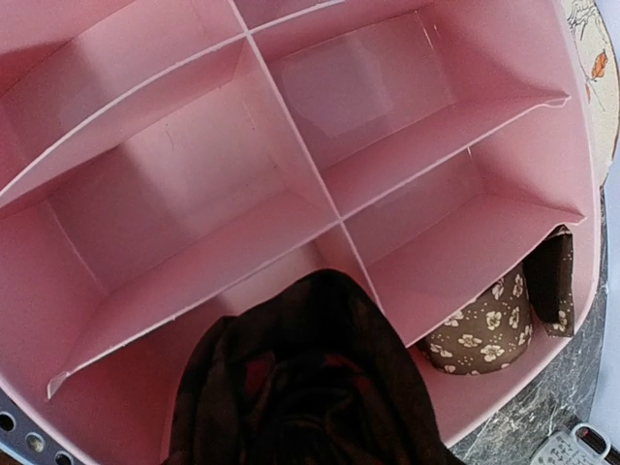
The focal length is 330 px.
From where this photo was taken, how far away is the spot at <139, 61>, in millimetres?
I'd estimate 123 millimetres.
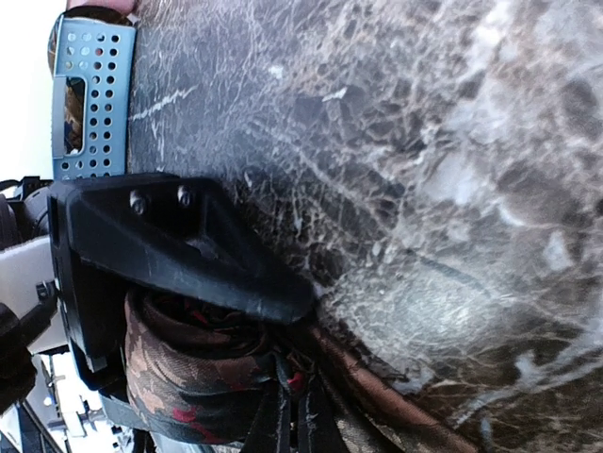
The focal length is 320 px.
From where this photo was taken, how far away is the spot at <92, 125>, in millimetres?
I'd estimate 280 millimetres.
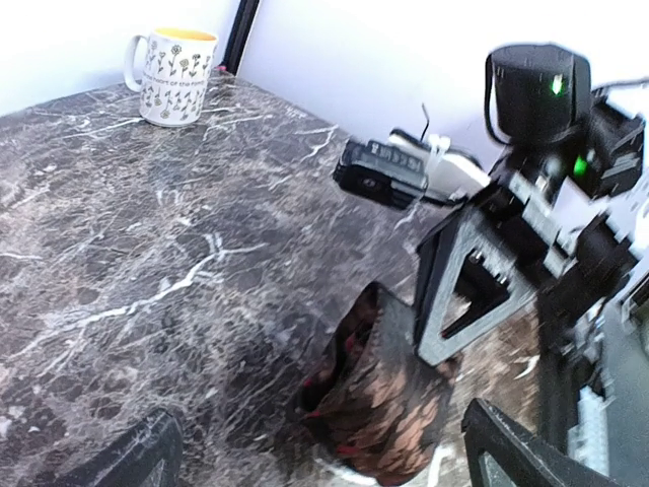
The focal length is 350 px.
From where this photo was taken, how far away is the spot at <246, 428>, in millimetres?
I'd estimate 187 millimetres.
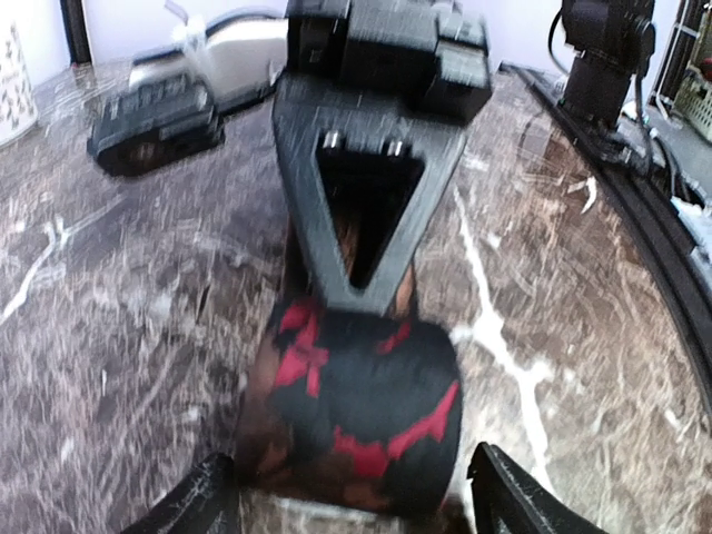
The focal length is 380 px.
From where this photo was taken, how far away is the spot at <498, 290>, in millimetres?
I'd estimate 159 millimetres.
